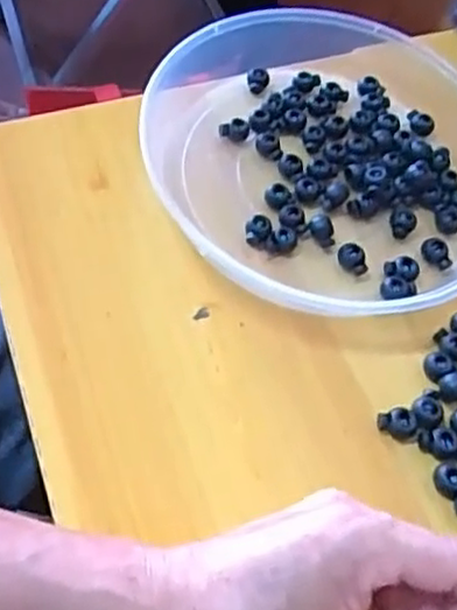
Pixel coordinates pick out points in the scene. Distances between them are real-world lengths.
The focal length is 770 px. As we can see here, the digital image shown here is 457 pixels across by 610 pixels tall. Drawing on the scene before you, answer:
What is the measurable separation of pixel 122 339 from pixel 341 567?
0.174 m

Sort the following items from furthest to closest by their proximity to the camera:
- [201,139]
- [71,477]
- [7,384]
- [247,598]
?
[7,384] > [201,139] > [71,477] > [247,598]

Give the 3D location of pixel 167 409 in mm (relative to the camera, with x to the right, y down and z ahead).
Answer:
(-33, 53, 419)

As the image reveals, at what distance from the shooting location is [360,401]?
0.432 metres

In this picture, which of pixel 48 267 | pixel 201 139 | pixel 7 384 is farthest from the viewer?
pixel 7 384

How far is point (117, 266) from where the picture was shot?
44.6 cm

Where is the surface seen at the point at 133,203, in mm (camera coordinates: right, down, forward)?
(-58, -62, 463)

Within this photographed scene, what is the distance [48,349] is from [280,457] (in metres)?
0.134

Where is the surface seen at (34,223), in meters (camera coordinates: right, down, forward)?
(-0.117, -0.049, 0.452)

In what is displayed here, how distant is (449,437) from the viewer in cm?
42.0

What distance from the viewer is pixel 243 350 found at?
1.432 feet

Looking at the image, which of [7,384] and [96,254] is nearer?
[96,254]

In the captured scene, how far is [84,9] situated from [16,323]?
92.0 centimetres

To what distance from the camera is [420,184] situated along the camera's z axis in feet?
1.606

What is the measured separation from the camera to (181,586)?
320 millimetres

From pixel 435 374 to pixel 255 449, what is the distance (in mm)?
106

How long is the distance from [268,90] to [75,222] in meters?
0.168

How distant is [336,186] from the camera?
0.484 meters

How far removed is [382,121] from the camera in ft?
1.692

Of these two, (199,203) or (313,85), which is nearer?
(199,203)

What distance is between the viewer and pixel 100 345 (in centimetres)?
42.7

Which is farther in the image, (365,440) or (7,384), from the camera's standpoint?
(7,384)

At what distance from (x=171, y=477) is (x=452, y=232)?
228 millimetres
